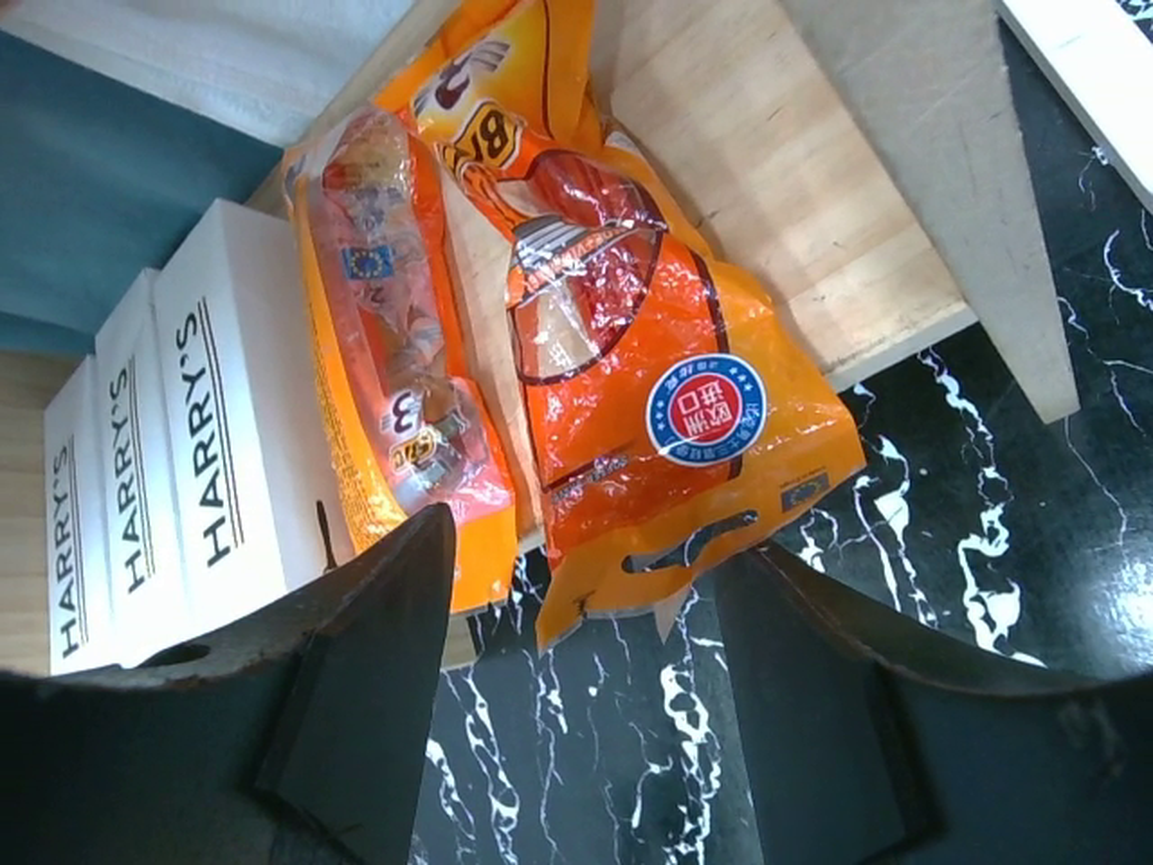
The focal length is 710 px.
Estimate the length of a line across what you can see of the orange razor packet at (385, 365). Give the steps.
Actual size ≈ 4.8 cm
Opposite edges: (315, 382), (462, 348)
Size in pixels = √((462 - 315)² + (382 - 348)²) = 151 px
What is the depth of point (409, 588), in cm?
11.6
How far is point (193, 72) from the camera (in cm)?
26.3
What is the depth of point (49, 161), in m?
0.281
